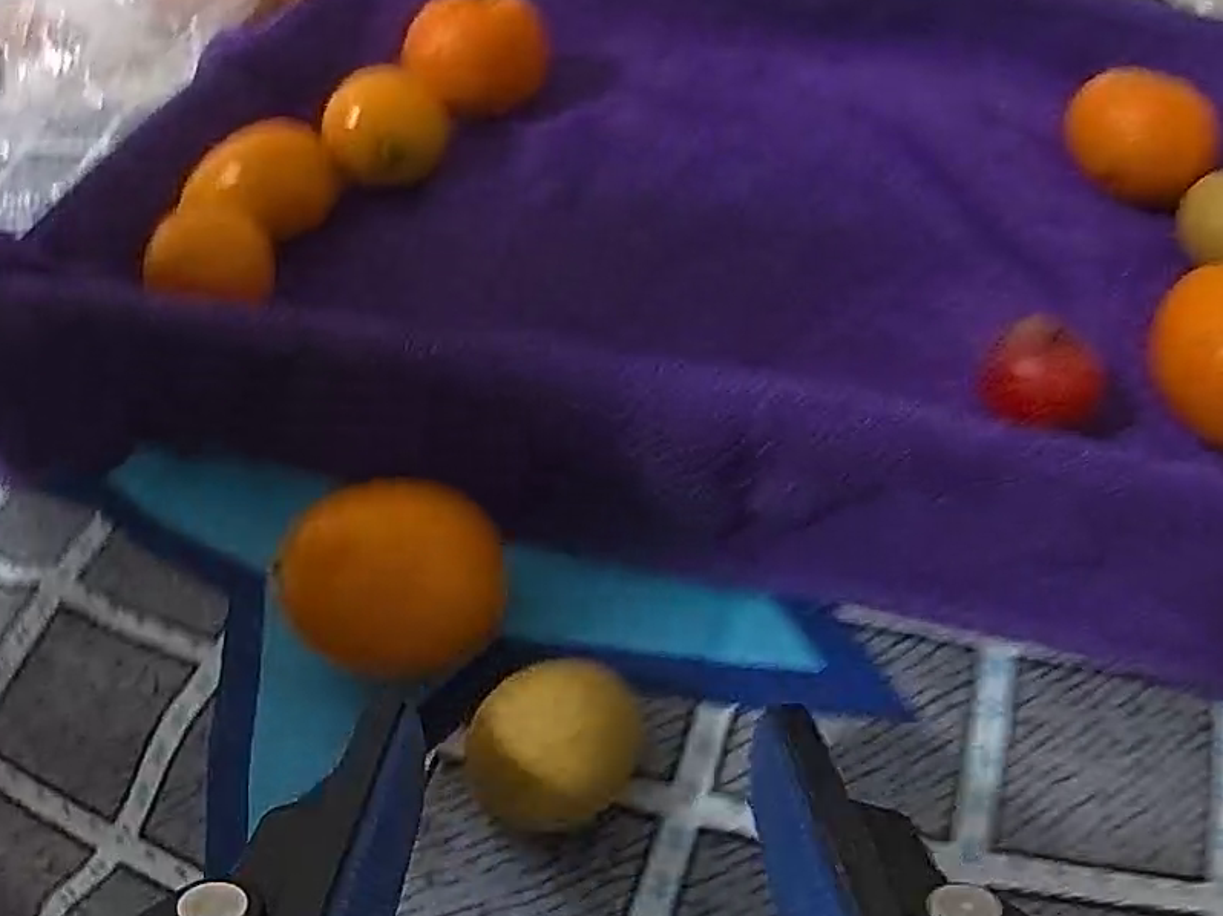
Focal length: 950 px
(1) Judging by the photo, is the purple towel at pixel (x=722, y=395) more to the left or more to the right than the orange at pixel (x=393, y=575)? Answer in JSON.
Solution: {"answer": "right"}
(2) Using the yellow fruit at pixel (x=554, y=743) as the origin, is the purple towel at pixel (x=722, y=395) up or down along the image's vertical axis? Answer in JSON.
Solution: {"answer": "up"}
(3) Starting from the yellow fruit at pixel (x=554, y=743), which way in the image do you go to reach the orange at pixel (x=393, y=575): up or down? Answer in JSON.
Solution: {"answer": "up"}
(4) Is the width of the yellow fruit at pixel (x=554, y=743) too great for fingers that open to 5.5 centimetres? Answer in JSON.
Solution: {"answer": false}
